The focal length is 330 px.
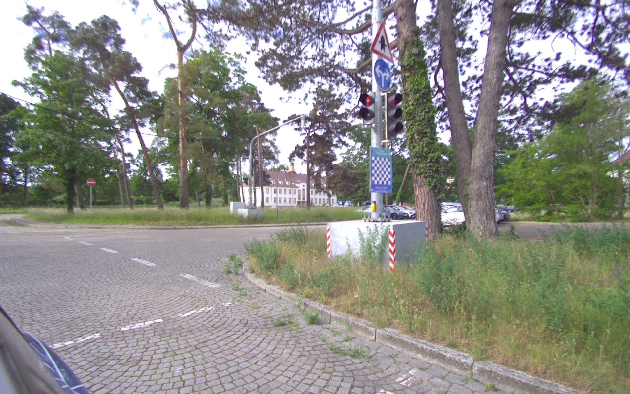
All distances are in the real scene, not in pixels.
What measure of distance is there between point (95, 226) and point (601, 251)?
26808 millimetres

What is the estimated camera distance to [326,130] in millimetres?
41971

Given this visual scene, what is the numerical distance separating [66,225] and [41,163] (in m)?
5.19

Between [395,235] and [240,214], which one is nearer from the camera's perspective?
[395,235]

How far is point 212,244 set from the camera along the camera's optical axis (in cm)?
1249

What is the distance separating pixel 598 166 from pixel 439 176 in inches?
843

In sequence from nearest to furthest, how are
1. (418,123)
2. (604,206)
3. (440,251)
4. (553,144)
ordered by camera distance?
(440,251), (418,123), (553,144), (604,206)

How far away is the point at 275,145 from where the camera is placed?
64912 millimetres

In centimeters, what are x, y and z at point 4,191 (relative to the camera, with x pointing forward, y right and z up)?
(7857, -7344, 102)

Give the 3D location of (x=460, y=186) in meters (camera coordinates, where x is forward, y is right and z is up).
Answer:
(9.14, 4.19, 0.26)

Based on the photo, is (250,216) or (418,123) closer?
(418,123)

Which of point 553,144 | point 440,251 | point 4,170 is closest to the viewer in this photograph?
point 440,251

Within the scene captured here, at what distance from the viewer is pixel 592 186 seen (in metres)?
24.3

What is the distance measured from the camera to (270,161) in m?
78.5

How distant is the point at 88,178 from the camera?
2834 cm

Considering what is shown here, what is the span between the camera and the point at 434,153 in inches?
334

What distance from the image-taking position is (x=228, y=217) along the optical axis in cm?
2445

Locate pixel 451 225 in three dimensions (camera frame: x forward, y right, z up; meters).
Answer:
(8.81, 3.79, -0.78)

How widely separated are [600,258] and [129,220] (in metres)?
25.6

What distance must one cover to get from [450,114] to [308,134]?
101ft

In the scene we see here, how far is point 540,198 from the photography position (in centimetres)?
2636

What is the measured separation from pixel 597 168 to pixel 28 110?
41.8 m

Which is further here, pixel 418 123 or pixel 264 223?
pixel 264 223
